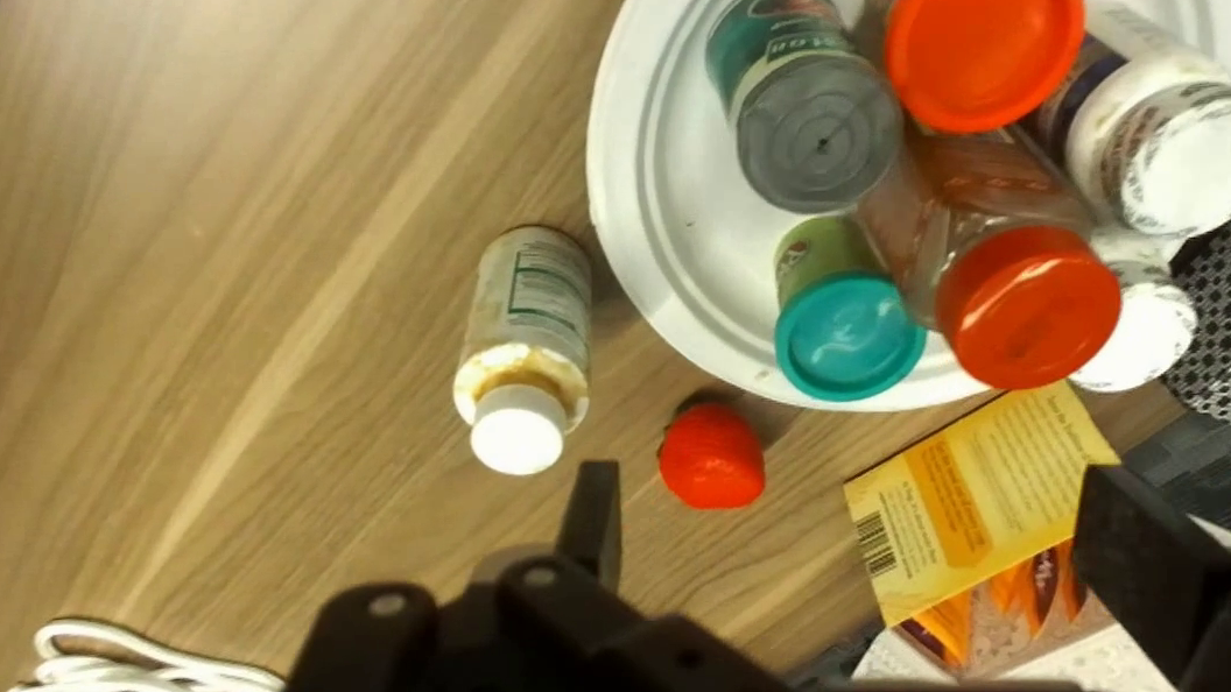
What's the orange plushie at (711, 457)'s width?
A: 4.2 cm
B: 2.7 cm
A

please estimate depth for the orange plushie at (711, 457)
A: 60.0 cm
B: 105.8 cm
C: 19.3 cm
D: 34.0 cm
D

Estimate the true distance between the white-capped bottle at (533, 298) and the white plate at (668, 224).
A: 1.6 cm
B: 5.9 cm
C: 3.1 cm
B

